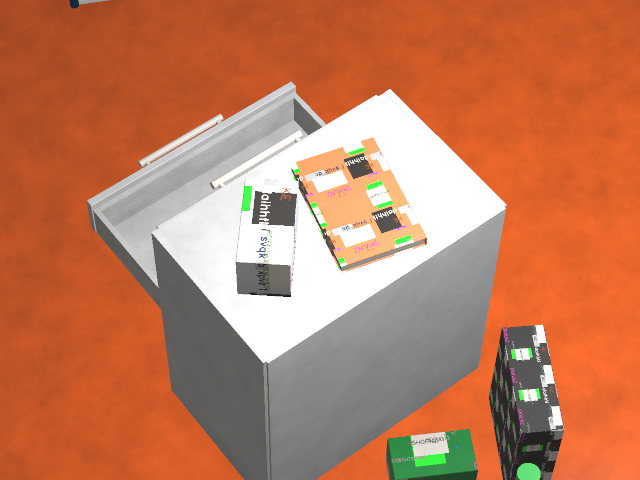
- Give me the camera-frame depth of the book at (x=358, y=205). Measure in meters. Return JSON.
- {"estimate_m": 2.23}
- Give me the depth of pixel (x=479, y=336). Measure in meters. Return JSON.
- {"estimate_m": 2.51}
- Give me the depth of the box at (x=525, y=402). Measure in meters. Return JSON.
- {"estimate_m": 2.34}
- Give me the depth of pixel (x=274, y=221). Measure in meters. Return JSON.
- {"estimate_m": 2.15}
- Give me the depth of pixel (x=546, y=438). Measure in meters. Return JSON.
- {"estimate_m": 2.33}
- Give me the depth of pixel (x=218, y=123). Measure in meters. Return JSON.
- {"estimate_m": 2.59}
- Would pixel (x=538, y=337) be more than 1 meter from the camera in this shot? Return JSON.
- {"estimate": true}
